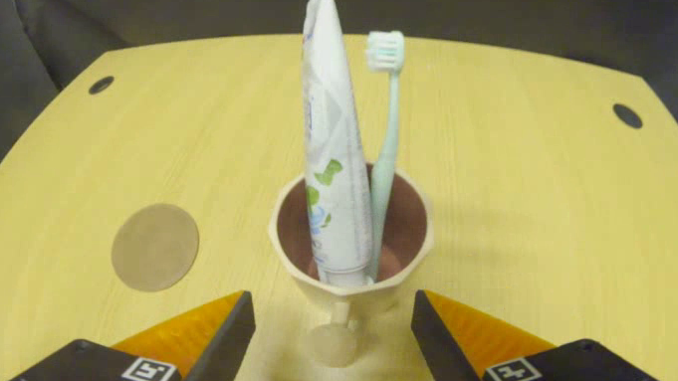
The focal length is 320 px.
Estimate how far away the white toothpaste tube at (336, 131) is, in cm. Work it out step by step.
Real size: about 2.2 cm
Edge pixels: (304, 136), (358, 129)
Size in pixels = sqrt((358 - 304)^2 + (136 - 129)^2) = 54 px
Distance from the camera = focal length * real size / size in pixels = 320 * 2.2 / 54 = 13.0 cm
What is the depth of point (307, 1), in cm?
39.6
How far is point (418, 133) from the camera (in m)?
0.30
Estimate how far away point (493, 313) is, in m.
0.18
